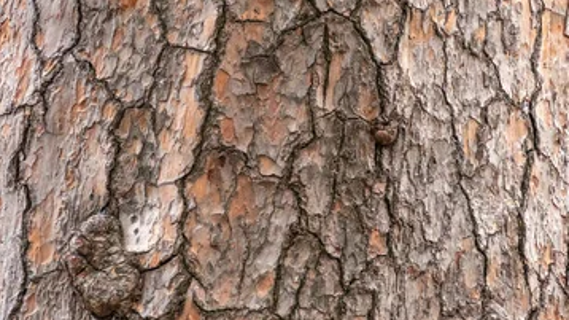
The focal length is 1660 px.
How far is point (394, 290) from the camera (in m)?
1.221
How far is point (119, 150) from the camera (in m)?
1.206
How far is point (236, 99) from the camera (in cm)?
120.5
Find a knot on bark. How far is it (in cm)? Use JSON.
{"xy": [102, 266], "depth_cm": 118.7}
